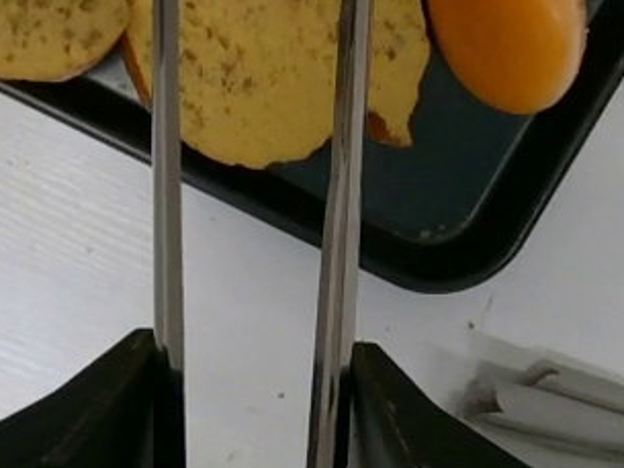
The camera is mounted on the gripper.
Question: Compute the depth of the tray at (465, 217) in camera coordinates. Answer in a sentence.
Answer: It's 345 mm away.

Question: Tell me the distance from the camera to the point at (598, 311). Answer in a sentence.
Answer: The depth is 360 mm.

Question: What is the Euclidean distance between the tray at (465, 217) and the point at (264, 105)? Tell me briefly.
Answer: Just about 101 mm.

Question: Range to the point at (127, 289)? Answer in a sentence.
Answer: The point at (127, 289) sits about 345 mm away.

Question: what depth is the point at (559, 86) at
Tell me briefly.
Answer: Somewhere near 300 mm.

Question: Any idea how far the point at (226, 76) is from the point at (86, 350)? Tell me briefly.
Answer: Approximately 138 mm.

